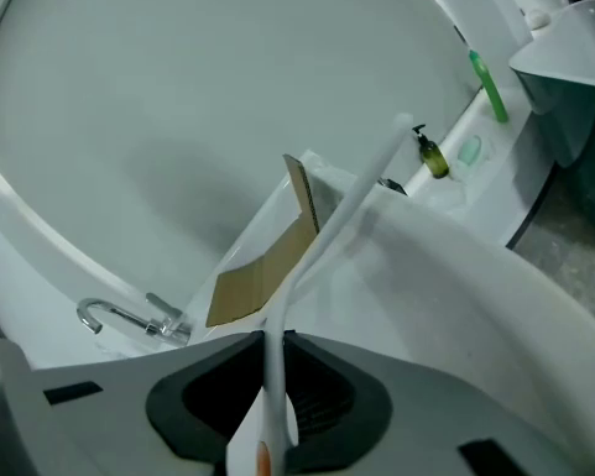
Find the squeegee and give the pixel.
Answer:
[349, 202]

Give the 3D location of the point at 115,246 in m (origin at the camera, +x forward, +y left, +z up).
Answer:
(0.477, 0.634, -0.034)

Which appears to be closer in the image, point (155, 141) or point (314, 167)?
point (314, 167)

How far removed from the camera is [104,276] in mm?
496

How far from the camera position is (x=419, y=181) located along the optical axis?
58.8 cm

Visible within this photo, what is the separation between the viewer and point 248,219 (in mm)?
538

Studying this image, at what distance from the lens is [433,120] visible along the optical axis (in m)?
0.497

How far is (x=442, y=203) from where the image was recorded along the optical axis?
50.8 cm

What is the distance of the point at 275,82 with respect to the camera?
1.268 feet

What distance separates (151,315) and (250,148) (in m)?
0.706

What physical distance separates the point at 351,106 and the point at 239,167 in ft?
1.169

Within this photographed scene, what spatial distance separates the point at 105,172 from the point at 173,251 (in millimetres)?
339

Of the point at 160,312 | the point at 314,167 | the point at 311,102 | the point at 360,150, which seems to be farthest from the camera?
the point at 360,150

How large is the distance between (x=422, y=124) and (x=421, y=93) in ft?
0.373

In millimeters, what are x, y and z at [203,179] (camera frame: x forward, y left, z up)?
(461, 258, 162)

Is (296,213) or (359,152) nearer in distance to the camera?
(296,213)

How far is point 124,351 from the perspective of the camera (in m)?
0.411

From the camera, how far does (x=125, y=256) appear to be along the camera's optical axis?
1.641ft
